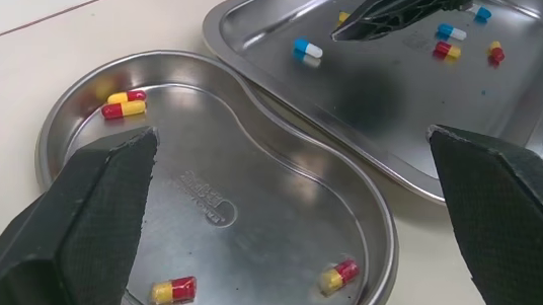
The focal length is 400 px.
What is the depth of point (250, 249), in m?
0.17
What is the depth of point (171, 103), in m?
0.23
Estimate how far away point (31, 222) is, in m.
0.06
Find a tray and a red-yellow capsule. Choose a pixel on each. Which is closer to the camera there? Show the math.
Tray: pixel (254, 206), depth: about 18.8 cm
Red-yellow capsule: pixel (112, 111), depth: about 21.5 cm
Depths: 18.8 < 21.5
Closer: tray
